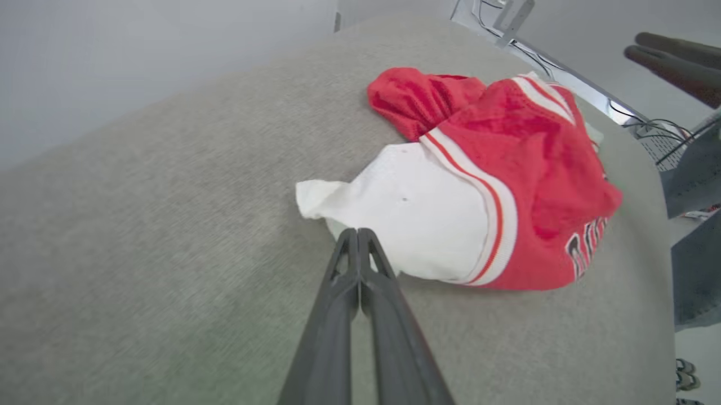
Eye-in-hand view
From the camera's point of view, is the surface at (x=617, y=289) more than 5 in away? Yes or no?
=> yes
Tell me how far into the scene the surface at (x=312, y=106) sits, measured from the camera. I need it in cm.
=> 26.4 cm
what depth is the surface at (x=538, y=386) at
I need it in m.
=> 0.166 m
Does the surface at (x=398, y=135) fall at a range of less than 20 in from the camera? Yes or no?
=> yes
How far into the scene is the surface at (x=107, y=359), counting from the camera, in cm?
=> 12.9 cm
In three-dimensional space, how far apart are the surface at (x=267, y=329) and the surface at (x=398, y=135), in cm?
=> 19.2 cm
